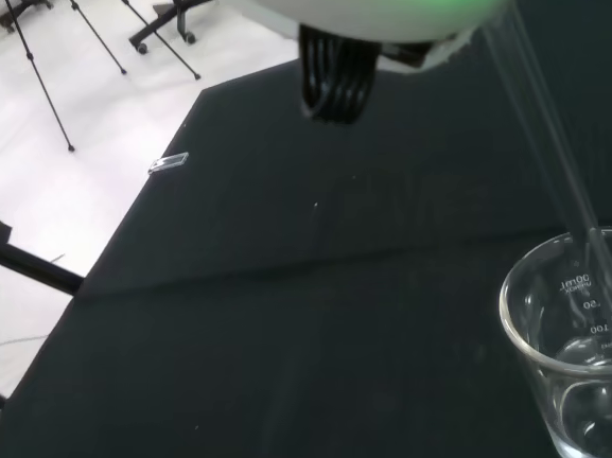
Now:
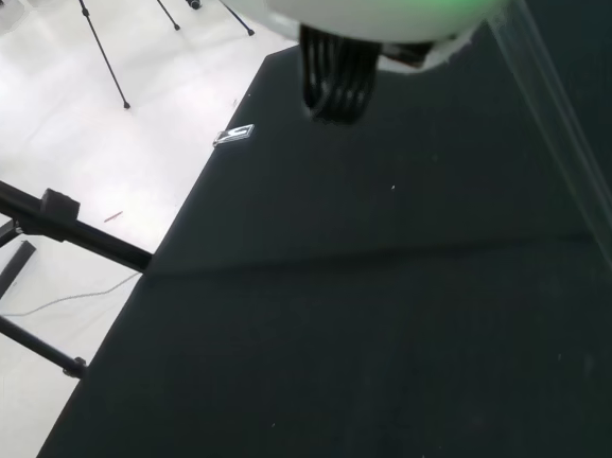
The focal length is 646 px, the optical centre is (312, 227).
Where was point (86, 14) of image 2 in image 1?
[30, 57]
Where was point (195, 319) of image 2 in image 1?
[124, 335]
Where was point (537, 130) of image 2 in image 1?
[443, 151]
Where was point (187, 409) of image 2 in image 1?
[113, 420]
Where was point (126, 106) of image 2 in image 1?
[70, 149]
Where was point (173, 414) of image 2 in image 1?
[99, 425]
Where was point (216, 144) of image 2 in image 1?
[152, 172]
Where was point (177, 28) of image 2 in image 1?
[124, 72]
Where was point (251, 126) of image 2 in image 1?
[186, 154]
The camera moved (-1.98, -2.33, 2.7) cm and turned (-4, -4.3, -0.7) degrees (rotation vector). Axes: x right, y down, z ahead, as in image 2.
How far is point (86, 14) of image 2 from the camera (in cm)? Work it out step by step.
Same point in image 1: (30, 57)
Lens distortion: small
Without the rotation = (30, 57) rotated by (4, 4.3, 0.7) degrees = (83, 10)
Parallax in y = 10 - 14 = -4 px, too small to triangulate
Depth ≈ 281.4 cm
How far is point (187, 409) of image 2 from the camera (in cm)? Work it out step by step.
Same point in image 1: (113, 420)
Lens distortion: small
Without the rotation = (113, 420) rotated by (4, 4.3, 0.7) degrees = (166, 366)
Parallax in y = 366 - 409 = -43 px
Pixels from centre = 366 - 227 = 139 px
Depth = (focal length * move down - pixels from centre * move ahead) / parallax = (646 * (-2.33) - 139 * 2.7) / (-43) = (-1505.18 - 375.3) / (-43) = -1880.48 / (-43) = 43.7 cm
